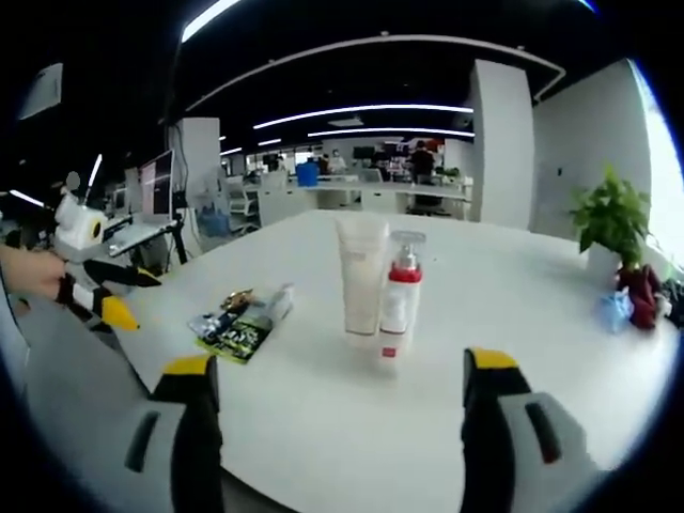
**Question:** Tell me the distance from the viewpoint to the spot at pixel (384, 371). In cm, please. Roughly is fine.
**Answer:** 26 cm

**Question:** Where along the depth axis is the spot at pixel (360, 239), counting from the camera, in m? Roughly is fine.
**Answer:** 0.24 m

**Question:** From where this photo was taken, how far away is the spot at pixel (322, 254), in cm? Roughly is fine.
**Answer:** 63 cm

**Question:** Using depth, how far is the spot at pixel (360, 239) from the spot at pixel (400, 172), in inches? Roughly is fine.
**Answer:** 195 in

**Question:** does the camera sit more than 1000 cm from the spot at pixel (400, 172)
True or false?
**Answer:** False

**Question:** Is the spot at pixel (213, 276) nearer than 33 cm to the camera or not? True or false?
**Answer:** False

